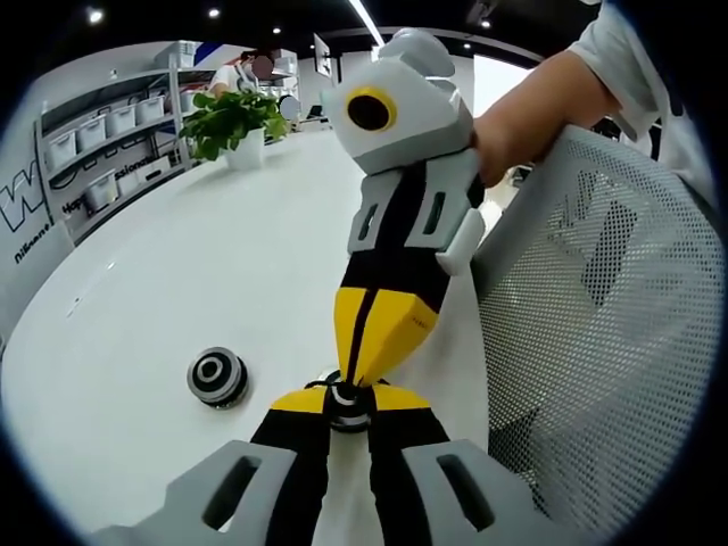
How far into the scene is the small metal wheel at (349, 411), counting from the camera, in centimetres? 12 cm
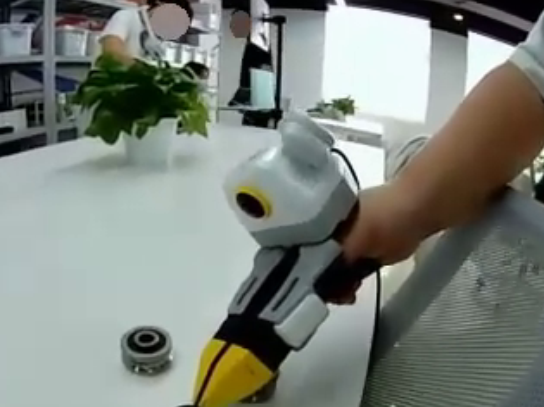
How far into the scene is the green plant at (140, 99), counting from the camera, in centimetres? 84 cm
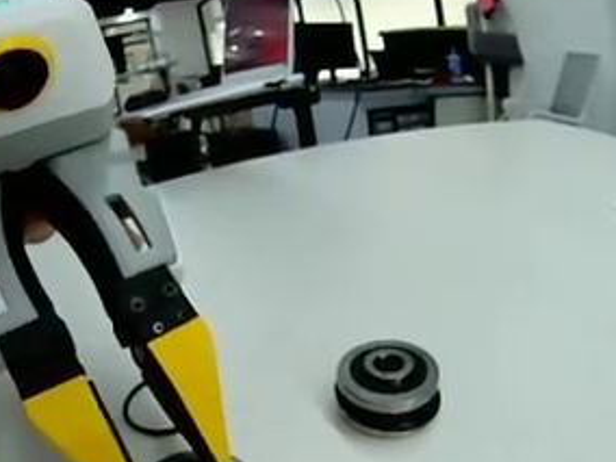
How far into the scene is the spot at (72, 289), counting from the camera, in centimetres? 31 cm
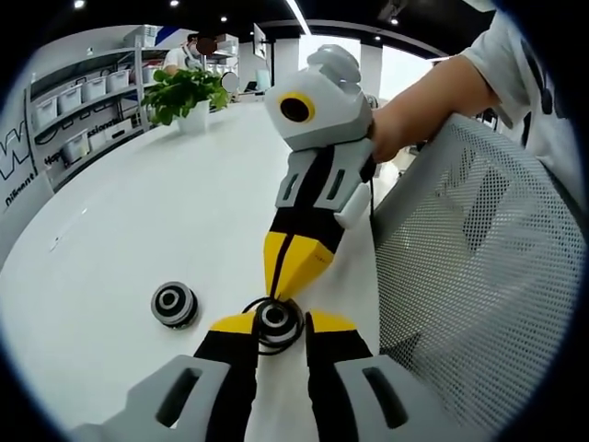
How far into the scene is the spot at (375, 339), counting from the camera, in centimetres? 13 cm
